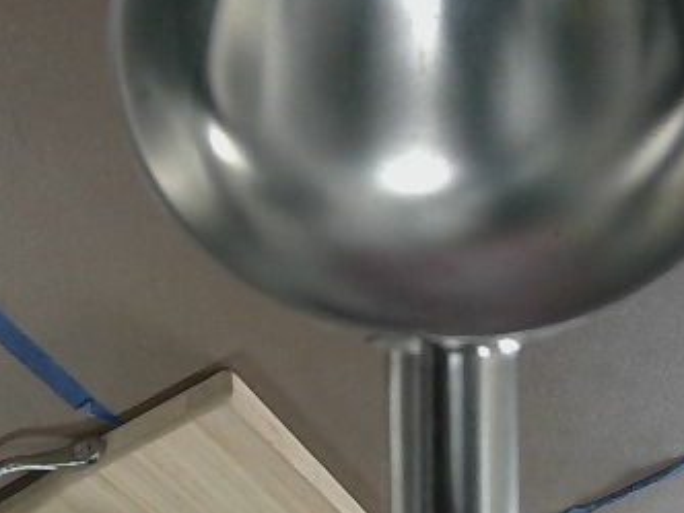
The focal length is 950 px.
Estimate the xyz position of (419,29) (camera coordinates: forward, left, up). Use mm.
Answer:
(96, -8, 23)

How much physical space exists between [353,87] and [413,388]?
0.036 m

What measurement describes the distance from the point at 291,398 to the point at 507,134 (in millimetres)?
308

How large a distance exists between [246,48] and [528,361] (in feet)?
1.043

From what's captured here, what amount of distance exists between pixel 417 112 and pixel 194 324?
0.918 ft

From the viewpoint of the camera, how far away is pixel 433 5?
96mm

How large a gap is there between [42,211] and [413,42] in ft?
0.845

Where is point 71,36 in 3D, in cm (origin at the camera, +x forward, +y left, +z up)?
(29.5, 8.3, 6.7)

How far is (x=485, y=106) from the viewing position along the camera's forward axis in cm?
9.7

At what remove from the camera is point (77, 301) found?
353 millimetres

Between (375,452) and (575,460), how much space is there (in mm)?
97

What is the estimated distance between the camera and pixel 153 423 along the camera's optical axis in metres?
0.381

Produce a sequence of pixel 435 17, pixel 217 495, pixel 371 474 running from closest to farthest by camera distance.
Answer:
pixel 435 17 → pixel 217 495 → pixel 371 474

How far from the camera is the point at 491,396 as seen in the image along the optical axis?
0.109 metres

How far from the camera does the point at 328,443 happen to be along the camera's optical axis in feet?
1.355

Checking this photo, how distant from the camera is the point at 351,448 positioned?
41.7 centimetres

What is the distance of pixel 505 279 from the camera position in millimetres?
103

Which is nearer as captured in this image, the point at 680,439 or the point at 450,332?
the point at 450,332

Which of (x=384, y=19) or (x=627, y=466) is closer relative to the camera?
(x=384, y=19)

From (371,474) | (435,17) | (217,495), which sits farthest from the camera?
(371,474)

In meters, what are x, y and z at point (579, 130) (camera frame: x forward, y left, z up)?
(0.100, -0.025, 0.013)

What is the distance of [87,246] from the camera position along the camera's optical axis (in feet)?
1.114
